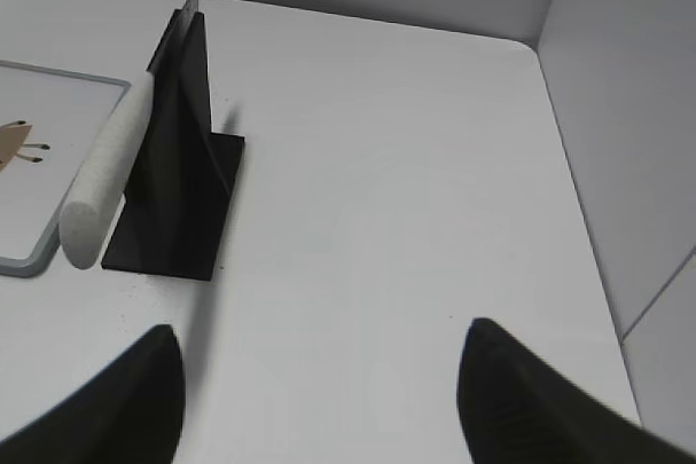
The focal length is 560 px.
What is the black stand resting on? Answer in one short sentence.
The black stand is resting on a white table.
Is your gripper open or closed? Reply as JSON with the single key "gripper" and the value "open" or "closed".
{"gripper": "open"}
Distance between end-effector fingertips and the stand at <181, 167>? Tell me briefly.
From the end effector fingertips to the stand at <181, 167> it is 12.3 in.
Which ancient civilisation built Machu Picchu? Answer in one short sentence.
Machu Picchu was built by the Inca.
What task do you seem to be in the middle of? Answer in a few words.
Unclear, perhaps reaching for something on the table
